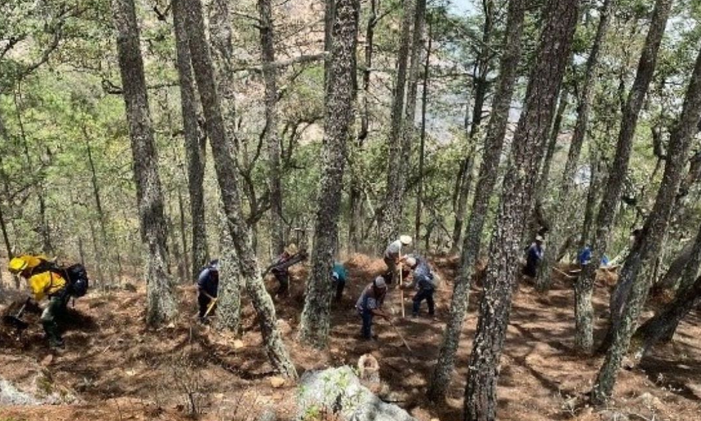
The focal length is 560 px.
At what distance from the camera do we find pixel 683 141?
709cm

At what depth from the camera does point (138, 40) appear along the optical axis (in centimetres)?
903

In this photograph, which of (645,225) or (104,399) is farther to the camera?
(645,225)

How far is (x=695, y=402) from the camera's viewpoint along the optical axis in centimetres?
819

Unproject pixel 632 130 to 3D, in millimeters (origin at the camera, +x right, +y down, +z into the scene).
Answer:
(4556, -1288, 8968)

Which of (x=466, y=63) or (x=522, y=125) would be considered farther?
(x=466, y=63)

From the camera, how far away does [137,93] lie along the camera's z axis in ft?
29.8

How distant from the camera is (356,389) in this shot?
19.0ft

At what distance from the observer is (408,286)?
46.6ft

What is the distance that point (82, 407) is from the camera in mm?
5659

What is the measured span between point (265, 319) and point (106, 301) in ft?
18.1

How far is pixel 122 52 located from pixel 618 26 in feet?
44.6

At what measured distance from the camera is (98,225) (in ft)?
119

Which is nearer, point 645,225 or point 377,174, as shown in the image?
point 645,225

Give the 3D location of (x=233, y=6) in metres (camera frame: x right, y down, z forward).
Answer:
(-3.51, -6.15, 17.09)

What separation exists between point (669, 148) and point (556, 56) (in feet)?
10.3

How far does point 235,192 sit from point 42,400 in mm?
3238

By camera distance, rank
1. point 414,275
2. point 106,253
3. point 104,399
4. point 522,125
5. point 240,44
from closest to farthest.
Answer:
point 522,125, point 104,399, point 414,275, point 240,44, point 106,253

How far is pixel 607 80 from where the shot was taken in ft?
56.3

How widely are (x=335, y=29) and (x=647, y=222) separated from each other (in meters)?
5.46

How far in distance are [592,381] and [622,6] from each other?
1262 cm

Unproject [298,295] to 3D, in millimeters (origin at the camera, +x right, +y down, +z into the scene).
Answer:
(-1150, 1885, 12471)

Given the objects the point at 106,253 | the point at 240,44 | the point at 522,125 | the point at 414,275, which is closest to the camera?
the point at 522,125
